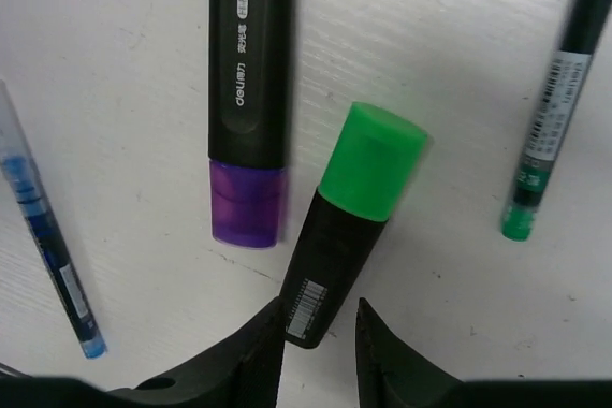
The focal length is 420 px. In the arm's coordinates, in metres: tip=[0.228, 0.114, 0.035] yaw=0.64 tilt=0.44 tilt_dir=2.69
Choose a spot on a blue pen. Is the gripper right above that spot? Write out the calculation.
Blue pen: pixel (11, 147)
Going straight down, the gripper lands at: (330, 284)
Offset right in the image: about -0.141 m
Offset up in the image: about 0.043 m
Image right, in the arm's axes = (cos(yaw), sin(yaw)) = (cos(0.64), sin(0.64)) = (0.802, 0.597)
Image up, in the arm's axes = (-sin(yaw), cos(yaw)) = (-0.597, 0.802)
Move = offset right * image right + offset up * image up = -0.141 * (0.802, 0.597) + 0.043 * (-0.597, 0.802) = (-0.139, -0.050) m
New position = tip + move = (0.228, 0.114) + (-0.139, -0.050) = (0.089, 0.064) m
Distance to move = sqrt((-0.139)^2 + (-0.050)^2) = 0.148 m
Lined up (within 0.02 m)? 0.148 >= 0.02, so no
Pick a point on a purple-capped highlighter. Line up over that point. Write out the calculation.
Purple-capped highlighter: pixel (252, 33)
Going straight down, the gripper lands at: (330, 284)
Offset right in the image: about -0.023 m
Offset up in the image: about 0.086 m
Image right, in the arm's axes = (cos(yaw), sin(yaw)) = (cos(0.64), sin(0.64)) = (0.802, 0.597)
Image up, in the arm's axes = (-sin(yaw), cos(yaw)) = (-0.597, 0.802)
Move = offset right * image right + offset up * image up = -0.023 * (0.802, 0.597) + 0.086 * (-0.597, 0.802) = (-0.070, 0.055) m
New position = tip + move = (0.228, 0.114) + (-0.070, 0.055) = (0.158, 0.169) m
Distance to move = sqrt((-0.070)^2 + 0.055^2) = 0.089 m
Lined up already (within 0.02 m)? 0.089 >= 0.02, so no
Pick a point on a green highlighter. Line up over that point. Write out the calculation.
Green highlighter: pixel (378, 147)
Going straight down, the gripper lands at: (330, 284)
Offset right in the image: about 0.016 m
Offset up in the image: about 0.054 m
Image right, in the arm's axes = (cos(yaw), sin(yaw)) = (cos(0.64), sin(0.64)) = (0.802, 0.597)
Image up, in the arm's axes = (-sin(yaw), cos(yaw)) = (-0.597, 0.802)
Move = offset right * image right + offset up * image up = 0.016 * (0.802, 0.597) + 0.054 * (-0.597, 0.802) = (-0.019, 0.053) m
New position = tip + move = (0.228, 0.114) + (-0.019, 0.053) = (0.209, 0.167) m
Distance to move = sqrt((-0.019)^2 + 0.053^2) = 0.056 m
Lined up already (within 0.02 m)? 0.056 >= 0.02, so no
